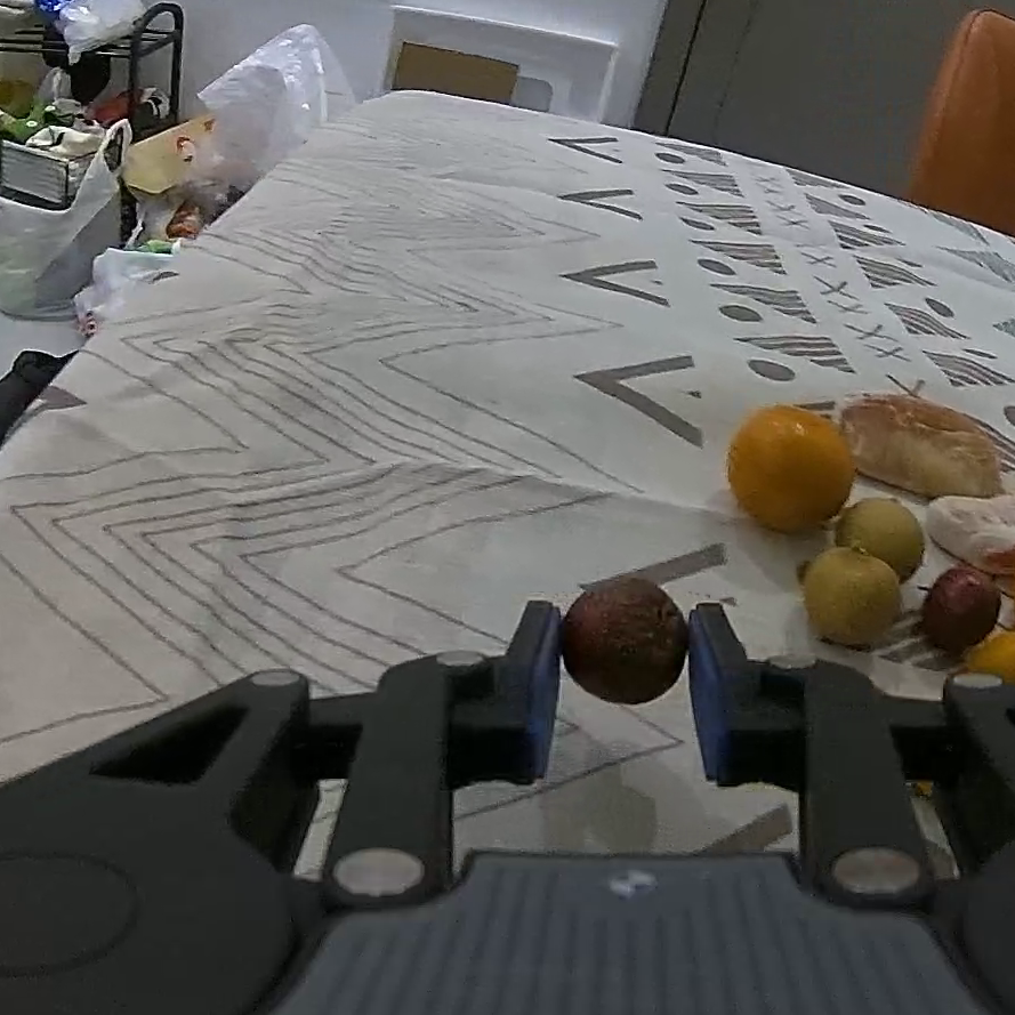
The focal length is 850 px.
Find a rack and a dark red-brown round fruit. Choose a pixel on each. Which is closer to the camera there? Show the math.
Rack: pixel (56, 118), depth ~ 126.8 cm
Dark red-brown round fruit: pixel (623, 639), depth ~ 13.3 cm
Comparison: 13.3 < 126.8
Closer: dark red-brown round fruit
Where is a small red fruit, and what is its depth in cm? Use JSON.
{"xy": [960, 609], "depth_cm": 22.1}
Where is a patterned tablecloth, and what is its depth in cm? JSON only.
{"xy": [364, 369], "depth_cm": 25.9}
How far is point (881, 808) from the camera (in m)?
0.07
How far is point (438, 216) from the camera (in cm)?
36.2
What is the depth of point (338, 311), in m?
0.28
